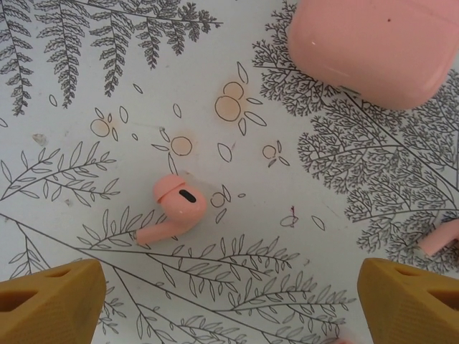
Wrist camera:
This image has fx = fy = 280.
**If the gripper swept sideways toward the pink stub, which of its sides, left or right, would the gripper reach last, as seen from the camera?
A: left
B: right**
B

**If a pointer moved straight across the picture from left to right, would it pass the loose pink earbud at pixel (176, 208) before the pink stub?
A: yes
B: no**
A

